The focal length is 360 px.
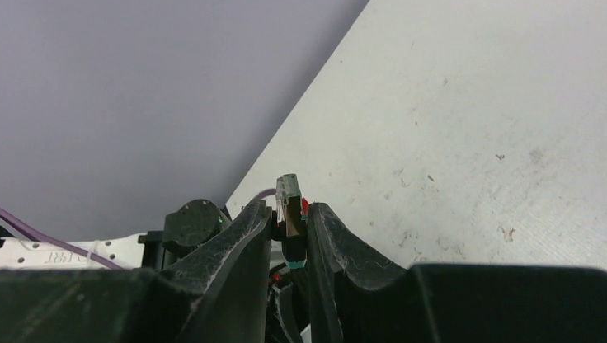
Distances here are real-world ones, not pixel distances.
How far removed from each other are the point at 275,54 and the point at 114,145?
0.384 meters

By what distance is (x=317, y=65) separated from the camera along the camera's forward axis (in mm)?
814

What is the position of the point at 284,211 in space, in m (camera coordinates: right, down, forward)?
(-0.007, 0.015, 0.133)

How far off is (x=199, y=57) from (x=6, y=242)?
44.4 centimetres

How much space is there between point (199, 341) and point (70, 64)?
2.386 feet

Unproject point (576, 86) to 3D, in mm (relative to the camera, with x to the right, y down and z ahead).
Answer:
(314, -97, 411)

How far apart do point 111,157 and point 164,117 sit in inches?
5.40

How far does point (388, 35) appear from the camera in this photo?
2.203ft

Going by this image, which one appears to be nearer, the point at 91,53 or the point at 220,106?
the point at 91,53

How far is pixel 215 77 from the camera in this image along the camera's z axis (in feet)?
2.405

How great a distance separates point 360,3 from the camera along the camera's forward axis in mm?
781

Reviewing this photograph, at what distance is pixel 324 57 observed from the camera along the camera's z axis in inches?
31.90

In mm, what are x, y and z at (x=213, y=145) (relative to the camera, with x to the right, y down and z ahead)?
(-207, -60, 812)

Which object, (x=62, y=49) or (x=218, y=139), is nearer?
(x=62, y=49)

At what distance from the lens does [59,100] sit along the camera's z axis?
25.01 inches

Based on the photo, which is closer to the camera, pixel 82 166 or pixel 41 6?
pixel 41 6

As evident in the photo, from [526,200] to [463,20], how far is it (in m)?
0.309

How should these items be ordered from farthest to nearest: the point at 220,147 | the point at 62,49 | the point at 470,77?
the point at 220,147 → the point at 62,49 → the point at 470,77

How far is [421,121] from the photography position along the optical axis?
0.548 m

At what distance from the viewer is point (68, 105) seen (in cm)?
64.7

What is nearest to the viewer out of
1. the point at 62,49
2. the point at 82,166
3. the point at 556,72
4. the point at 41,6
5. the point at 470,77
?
the point at 556,72

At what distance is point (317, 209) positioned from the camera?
12.7cm

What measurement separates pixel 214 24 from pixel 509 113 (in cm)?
53.2
